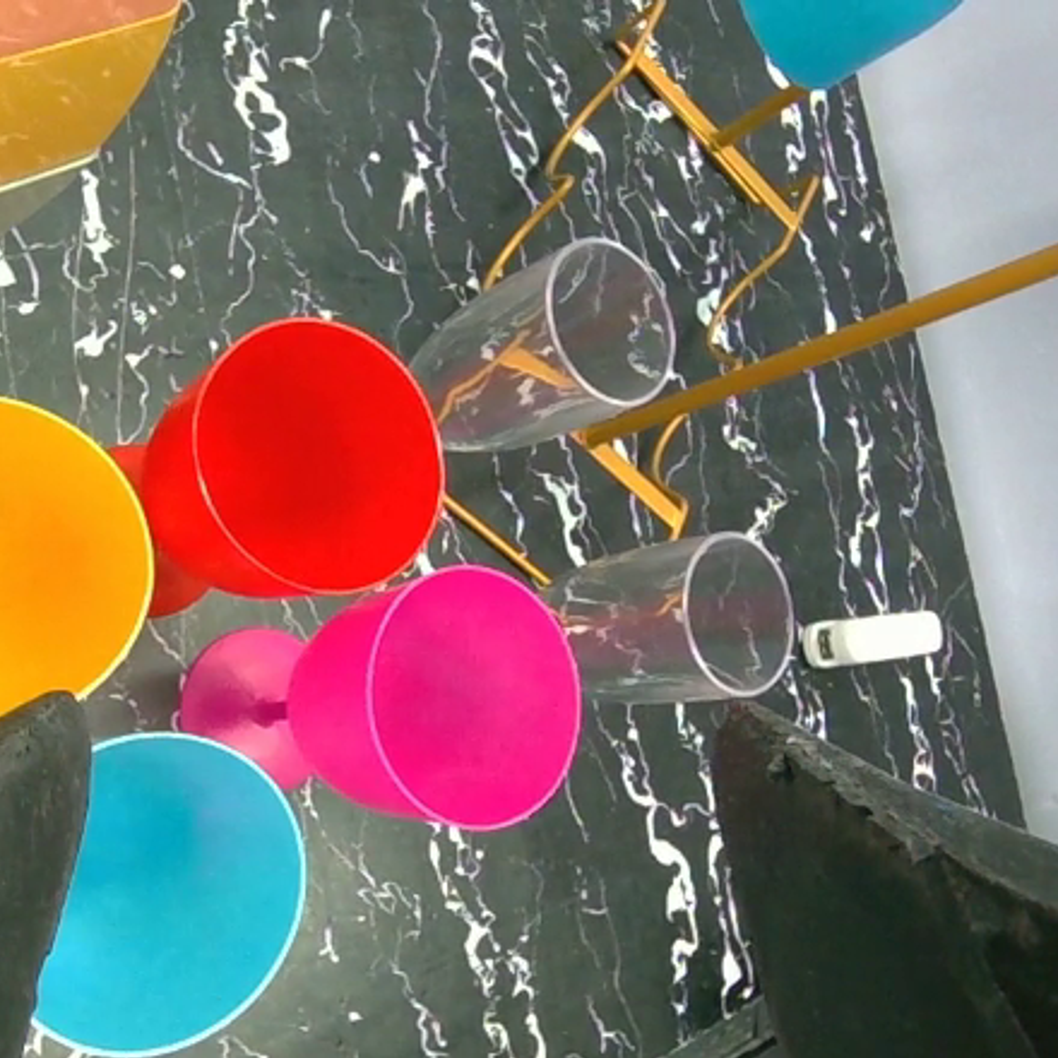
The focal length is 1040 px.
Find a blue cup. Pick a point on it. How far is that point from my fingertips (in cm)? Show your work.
Where the fingertips would meet: at (397, 711), depth: about 14.9 cm
Blue cup: at (188, 876), depth: about 31.6 cm
Forward = object depth - fingertip depth = 31.6 - 14.9 = 16.7 cm
Right of the fingertips: about -6.6 cm
Down from the fingertips: about 7.0 cm
Straight-line distance = sqrt(forward^2 + right^2 + down^2) = sqrt(16.7^2 + (-6.6)^2 + 7.0^2) = 19.3 cm
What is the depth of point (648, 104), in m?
0.662
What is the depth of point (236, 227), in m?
0.489
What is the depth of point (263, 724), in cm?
45.5
